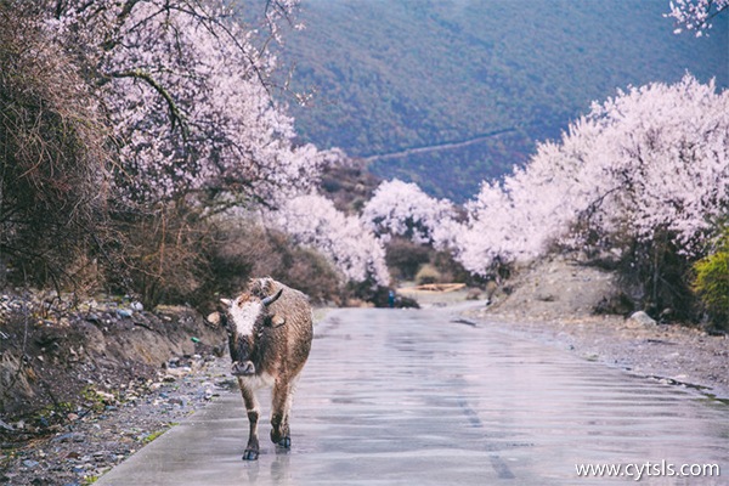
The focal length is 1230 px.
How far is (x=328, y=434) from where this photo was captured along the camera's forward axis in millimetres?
13750

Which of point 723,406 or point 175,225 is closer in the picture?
point 723,406

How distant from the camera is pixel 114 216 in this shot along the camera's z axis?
24.5 meters

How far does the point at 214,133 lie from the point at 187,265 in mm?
6977

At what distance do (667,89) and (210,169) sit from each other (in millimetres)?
25255

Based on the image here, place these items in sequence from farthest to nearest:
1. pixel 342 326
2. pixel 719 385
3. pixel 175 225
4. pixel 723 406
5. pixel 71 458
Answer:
pixel 342 326
pixel 175 225
pixel 719 385
pixel 723 406
pixel 71 458

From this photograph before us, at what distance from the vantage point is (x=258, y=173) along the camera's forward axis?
127ft

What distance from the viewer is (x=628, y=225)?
151ft

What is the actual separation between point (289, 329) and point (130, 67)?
1556 cm

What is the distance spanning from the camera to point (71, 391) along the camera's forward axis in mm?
16641

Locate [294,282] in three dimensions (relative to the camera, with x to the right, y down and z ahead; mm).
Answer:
(-3449, 1950, 60875)

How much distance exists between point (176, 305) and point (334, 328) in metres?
12.0

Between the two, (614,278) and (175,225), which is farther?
(614,278)

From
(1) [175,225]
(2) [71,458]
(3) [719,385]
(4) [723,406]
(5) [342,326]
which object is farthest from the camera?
(5) [342,326]

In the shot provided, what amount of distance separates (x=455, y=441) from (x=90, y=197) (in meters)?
4.93

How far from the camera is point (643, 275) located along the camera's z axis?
46.4m

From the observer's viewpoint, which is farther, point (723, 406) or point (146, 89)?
point (146, 89)

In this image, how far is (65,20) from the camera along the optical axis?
21250 mm

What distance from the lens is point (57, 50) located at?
14102 mm

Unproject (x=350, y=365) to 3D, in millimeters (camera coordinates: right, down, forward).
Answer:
(-274, 2396, 24188)

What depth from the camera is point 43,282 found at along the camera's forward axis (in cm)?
1839

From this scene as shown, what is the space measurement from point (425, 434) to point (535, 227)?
179 ft

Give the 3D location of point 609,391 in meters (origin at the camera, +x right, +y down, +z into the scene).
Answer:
(3.69, 2.24, 18.56)
